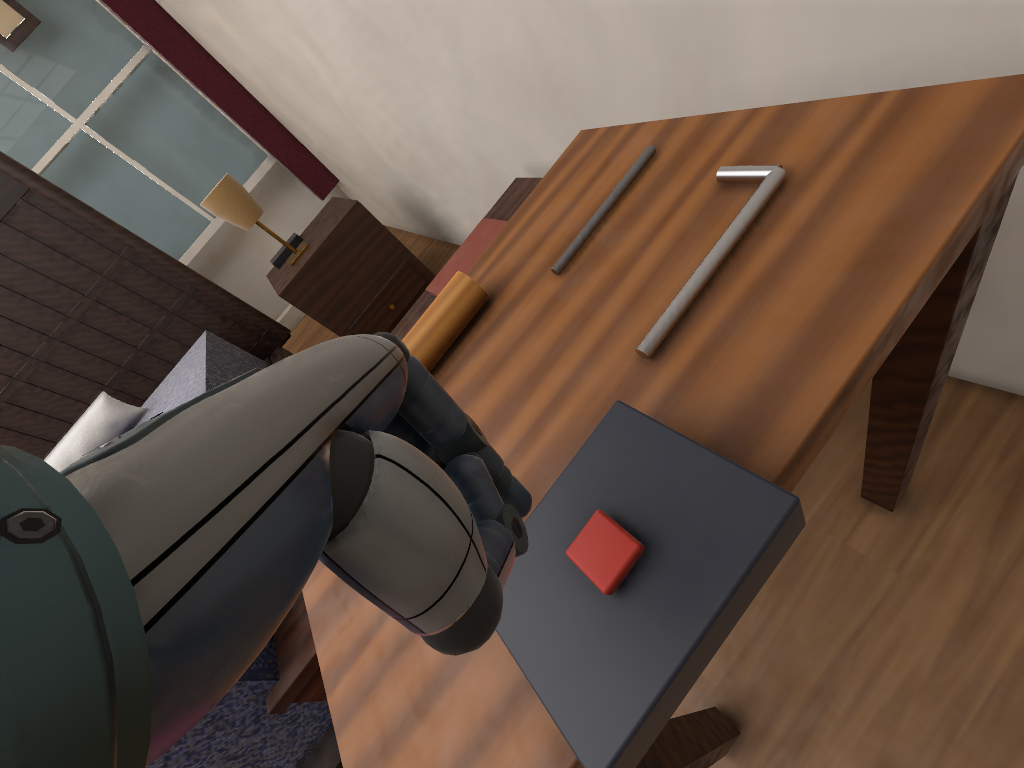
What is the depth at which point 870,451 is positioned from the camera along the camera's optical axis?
2.008 feet

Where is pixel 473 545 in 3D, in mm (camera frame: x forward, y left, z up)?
(92, 9, -37)

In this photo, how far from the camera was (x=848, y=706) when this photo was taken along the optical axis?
66.6cm

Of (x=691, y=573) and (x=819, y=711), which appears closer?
(x=691, y=573)

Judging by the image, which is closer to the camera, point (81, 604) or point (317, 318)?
point (81, 604)

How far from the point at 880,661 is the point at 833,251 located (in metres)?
0.805

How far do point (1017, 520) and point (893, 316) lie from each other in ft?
2.676

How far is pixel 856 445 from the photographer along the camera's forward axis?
32.69 inches

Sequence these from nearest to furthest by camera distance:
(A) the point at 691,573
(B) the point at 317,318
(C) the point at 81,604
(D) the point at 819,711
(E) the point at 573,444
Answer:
(C) the point at 81,604 < (A) the point at 691,573 < (E) the point at 573,444 < (D) the point at 819,711 < (B) the point at 317,318

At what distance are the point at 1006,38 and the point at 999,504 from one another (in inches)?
27.65

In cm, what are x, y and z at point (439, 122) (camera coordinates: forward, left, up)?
(128.3, 23.2, 83.7)

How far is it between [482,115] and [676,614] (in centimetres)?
125.4

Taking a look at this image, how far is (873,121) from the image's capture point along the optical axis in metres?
0.279

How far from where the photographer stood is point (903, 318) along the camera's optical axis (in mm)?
225

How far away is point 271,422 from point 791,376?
256 mm

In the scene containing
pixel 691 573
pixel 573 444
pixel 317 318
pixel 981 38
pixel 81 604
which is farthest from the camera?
pixel 317 318

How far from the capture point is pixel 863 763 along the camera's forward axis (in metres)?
0.629

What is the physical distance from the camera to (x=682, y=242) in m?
0.324

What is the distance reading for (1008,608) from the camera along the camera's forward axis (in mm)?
623

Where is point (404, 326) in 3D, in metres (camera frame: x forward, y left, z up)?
(1.109, 0.298, 0.159)

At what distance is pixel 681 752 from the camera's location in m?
0.491

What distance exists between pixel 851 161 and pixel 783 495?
0.254 meters
